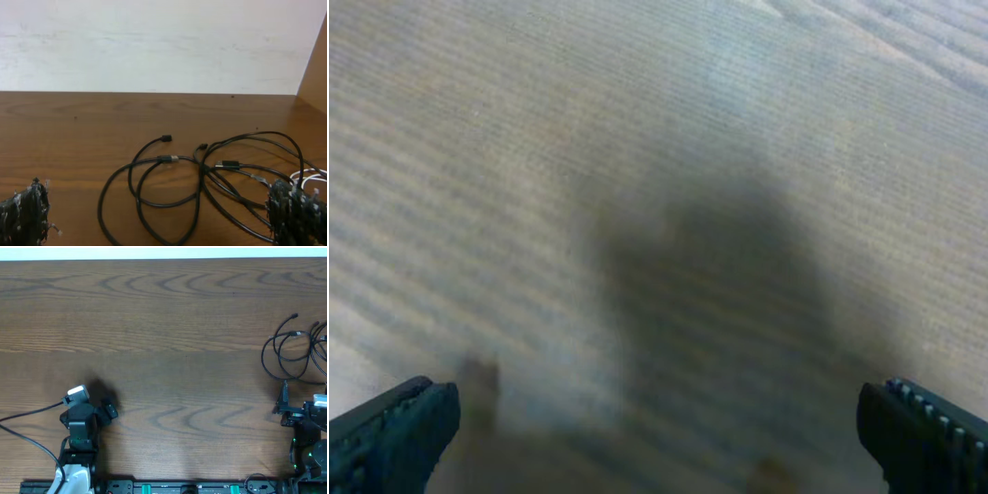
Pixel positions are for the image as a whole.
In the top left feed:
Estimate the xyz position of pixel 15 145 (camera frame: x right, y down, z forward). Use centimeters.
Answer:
(-25.8, 3.9, 37.3)

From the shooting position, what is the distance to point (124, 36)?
542mm

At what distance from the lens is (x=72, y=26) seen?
512 millimetres

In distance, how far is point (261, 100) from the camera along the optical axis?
64.4 cm

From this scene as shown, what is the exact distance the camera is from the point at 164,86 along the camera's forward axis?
624 mm

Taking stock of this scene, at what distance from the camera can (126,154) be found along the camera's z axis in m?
0.382

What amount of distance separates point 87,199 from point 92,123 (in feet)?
0.657

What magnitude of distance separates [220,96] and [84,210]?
485 millimetres

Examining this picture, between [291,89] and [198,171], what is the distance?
0.499m

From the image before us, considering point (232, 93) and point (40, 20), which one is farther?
point (232, 93)

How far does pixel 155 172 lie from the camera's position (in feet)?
1.150

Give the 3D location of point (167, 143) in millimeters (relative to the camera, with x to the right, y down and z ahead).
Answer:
(8, 39, 420)

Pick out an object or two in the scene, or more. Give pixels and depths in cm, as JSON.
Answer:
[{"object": "wall", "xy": [142, 41], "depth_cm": 55.4}]

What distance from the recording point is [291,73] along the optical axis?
661 millimetres

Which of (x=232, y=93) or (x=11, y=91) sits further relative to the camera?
(x=232, y=93)

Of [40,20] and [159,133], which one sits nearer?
[159,133]

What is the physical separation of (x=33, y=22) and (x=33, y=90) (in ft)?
0.559

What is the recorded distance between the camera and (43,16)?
19.42 inches
